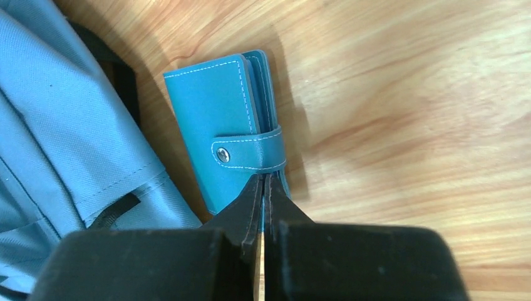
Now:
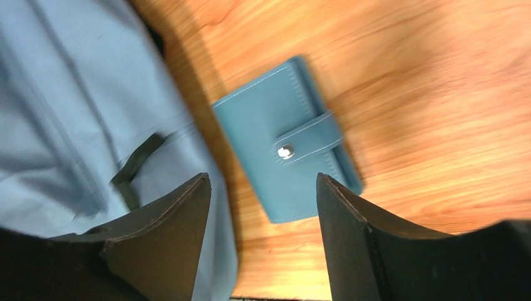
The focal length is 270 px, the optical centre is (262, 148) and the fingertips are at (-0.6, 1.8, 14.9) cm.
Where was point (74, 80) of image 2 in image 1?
[27, 133]
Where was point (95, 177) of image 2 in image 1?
[61, 234]
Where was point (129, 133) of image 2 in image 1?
[92, 188]
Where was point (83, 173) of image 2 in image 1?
[49, 229]
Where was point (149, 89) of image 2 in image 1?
[111, 140]
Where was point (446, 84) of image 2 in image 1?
[446, 135]
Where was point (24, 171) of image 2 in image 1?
out of view
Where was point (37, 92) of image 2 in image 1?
out of view
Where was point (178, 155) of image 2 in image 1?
[150, 210]
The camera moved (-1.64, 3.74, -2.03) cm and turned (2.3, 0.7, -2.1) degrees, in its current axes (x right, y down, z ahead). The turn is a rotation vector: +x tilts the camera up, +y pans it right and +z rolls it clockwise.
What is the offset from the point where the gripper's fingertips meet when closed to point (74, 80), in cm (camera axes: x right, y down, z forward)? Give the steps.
Match in image 1: (27, 133)
Lens distortion: small
Corrected for the turn = (27, 133) rotated by (-2.3, -0.7, 2.1) degrees = (22, 135)
Parallax in y = 135 - 80 = 55 px
Pixels from centre = 135 - 148 = -13 px
Depth = (focal length × move down - pixels from centre × move ahead) / parallax = (270 × 3.74 - (-13) × (-2.03)) / 55 = (1009.8 - 26.39) / 55 = 983.41 / 55 = 17.9 cm
Right of the camera ≈ -12.7 cm
Down from the camera ≈ -4.6 cm
From the fingertips = (right, down, depth) - fingertips = (-12.7, -4.6, 17.9) - (-0.6, 1.8, 14.9) = (-12.1, -6.4, 3.0) cm
Would closing now pinch that exact spot? no
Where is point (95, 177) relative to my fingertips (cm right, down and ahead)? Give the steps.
Match in image 1: (61, 234)
Lens distortion: small
Corrected for the turn = (61, 234) rotated by (-2.3, -0.7, 2.1) degrees = (50, 239)
Parallax in y = 239 - 177 = 62 px
Pixels from centre = 239 - 148 = 91 px
Depth = (focal length × move down - pixels from centre × move ahead) / parallax = (270 × 3.74 - 91 × (-2.03)) / 62 = (1009.8 - (-184.73)) / 62 = 1194.53 / 62 = 19.3 cm
Right of the camera ≈ -12.1 cm
Down from the camera ≈ 2.1 cm
From the fingertips = (right, down, depth) - fingertips = (-12.1, 2.1, 19.3) - (-0.6, 1.8, 14.9) = (-11.5, 0.3, 4.4) cm
Would closing now pinch that exact spot? no
